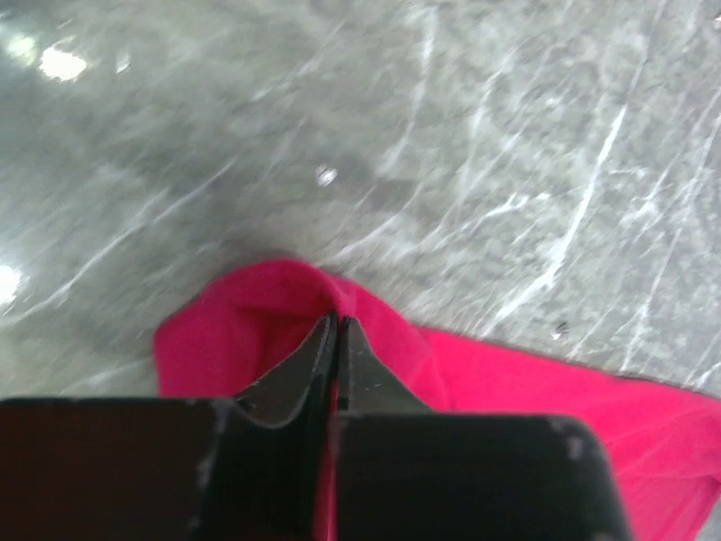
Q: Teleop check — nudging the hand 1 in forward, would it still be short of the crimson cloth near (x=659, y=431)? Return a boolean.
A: True
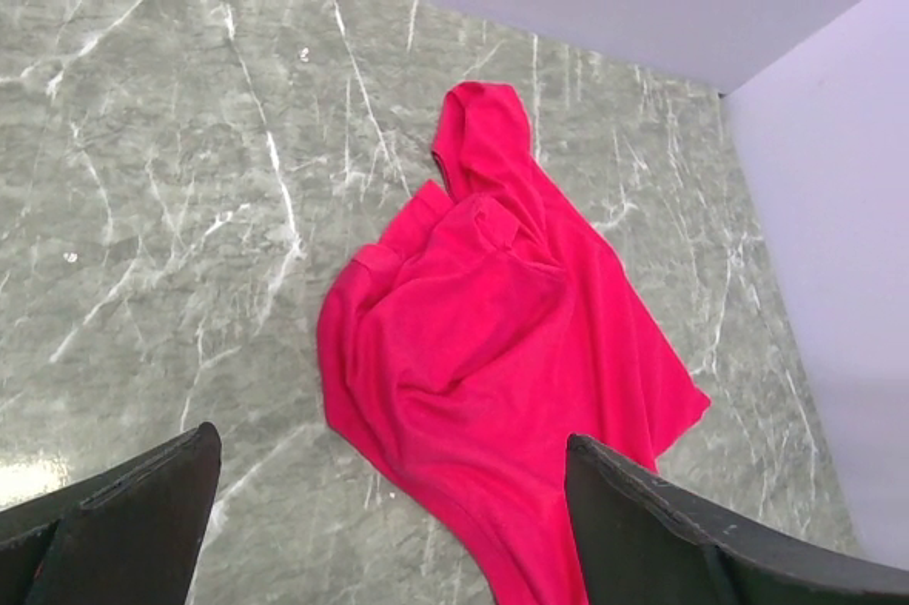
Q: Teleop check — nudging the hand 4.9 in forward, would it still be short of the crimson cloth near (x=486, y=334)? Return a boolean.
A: True
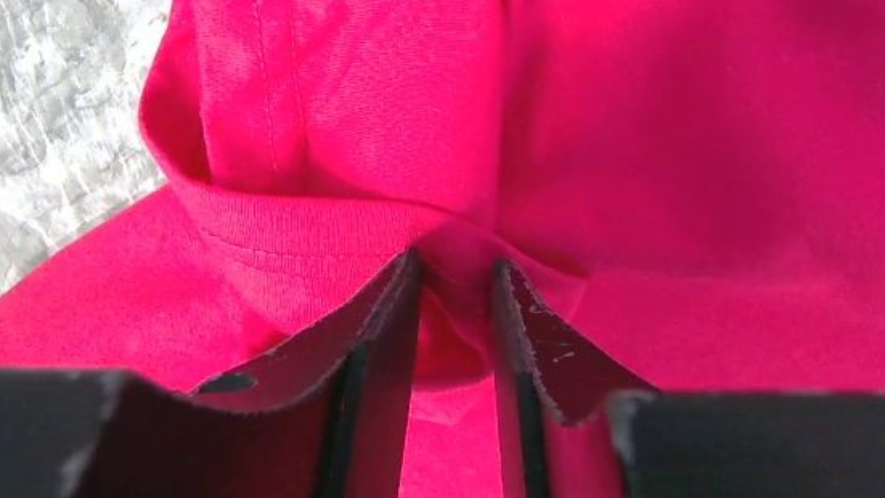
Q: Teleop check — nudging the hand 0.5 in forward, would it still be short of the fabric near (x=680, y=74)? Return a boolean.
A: True
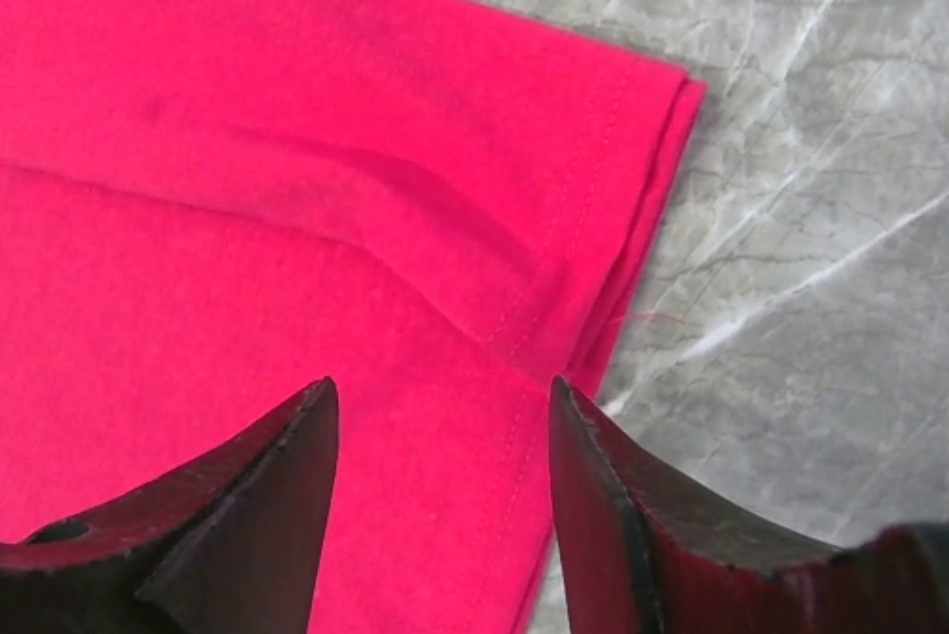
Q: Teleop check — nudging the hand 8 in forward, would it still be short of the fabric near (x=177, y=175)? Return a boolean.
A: False
